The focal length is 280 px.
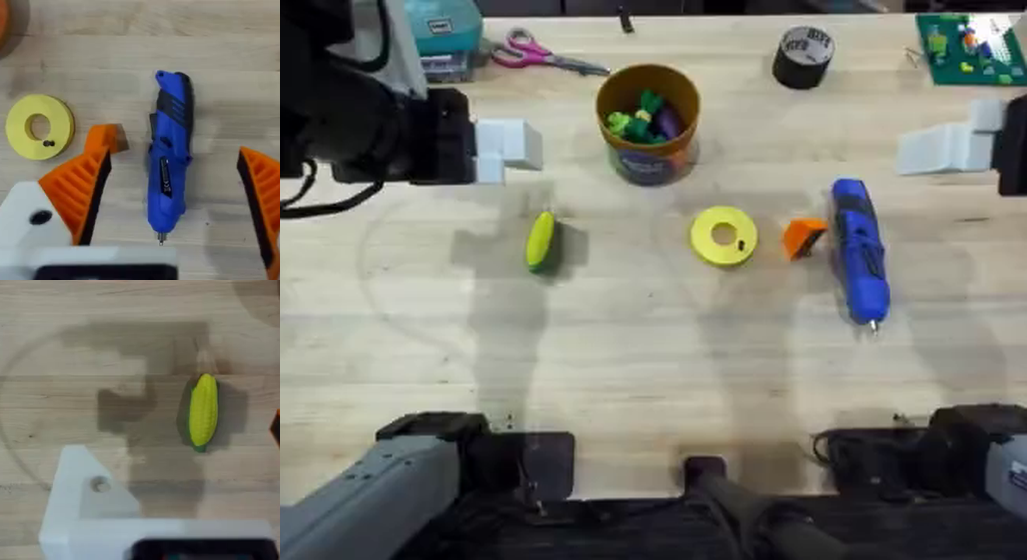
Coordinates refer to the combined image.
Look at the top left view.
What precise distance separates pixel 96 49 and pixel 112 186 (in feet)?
0.621

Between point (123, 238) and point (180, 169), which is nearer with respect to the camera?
point (180, 169)

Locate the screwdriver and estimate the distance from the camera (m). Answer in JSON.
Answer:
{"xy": [170, 179], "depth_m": 0.345}

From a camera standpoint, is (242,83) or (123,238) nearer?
(242,83)

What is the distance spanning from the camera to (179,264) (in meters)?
0.390

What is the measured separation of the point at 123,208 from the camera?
0.399 m

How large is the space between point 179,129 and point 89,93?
5.43 inches

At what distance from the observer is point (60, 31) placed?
1.313 ft

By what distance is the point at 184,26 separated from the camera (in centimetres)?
37.5

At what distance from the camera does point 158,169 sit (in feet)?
1.142

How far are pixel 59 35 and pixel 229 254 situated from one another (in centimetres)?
37.9

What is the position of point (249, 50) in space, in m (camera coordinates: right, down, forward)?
(0.145, -0.119, 0.364)

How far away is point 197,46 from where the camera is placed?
1.227 ft

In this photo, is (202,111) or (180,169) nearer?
(180,169)

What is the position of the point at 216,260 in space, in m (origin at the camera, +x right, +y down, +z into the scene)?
(0.105, 0.166, 0.383)

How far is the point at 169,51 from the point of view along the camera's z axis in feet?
1.246

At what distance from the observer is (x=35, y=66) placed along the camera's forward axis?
0.408 m

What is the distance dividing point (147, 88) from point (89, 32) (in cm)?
11.1

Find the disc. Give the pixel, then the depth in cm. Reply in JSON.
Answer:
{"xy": [38, 127], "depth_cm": 40.9}
